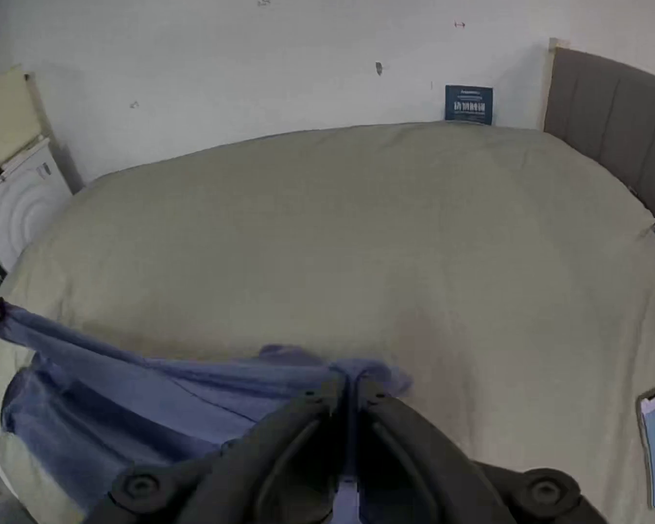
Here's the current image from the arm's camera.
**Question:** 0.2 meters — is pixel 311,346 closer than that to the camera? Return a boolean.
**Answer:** false

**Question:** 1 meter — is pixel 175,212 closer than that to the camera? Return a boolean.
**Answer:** true

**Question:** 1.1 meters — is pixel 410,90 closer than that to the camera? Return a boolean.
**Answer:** true

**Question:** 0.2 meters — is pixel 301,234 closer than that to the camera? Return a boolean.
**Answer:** false

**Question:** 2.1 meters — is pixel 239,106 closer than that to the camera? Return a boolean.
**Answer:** true

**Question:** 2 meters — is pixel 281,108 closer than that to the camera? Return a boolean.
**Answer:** true

